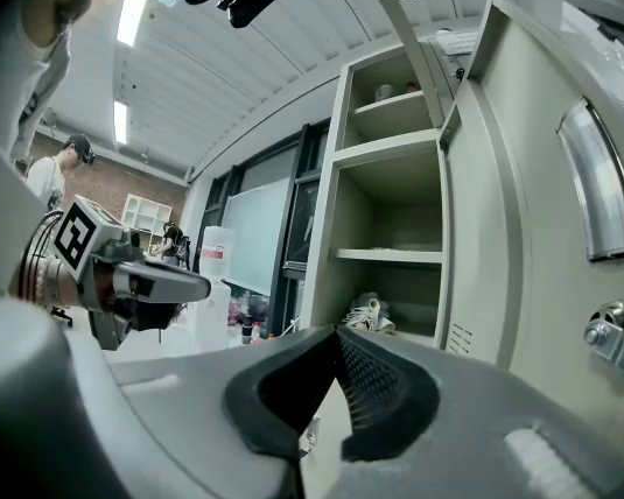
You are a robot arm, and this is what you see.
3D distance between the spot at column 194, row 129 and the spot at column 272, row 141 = 1.42 metres
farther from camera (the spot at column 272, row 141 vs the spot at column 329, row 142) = the spot at column 272, row 141
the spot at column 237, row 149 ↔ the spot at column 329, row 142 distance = 2.59 metres
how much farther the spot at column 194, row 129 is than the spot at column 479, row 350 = 2.09 metres
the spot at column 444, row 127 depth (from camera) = 0.20 metres
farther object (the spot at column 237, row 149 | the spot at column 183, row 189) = the spot at column 183, row 189
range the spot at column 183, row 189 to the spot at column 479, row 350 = 4.81 metres
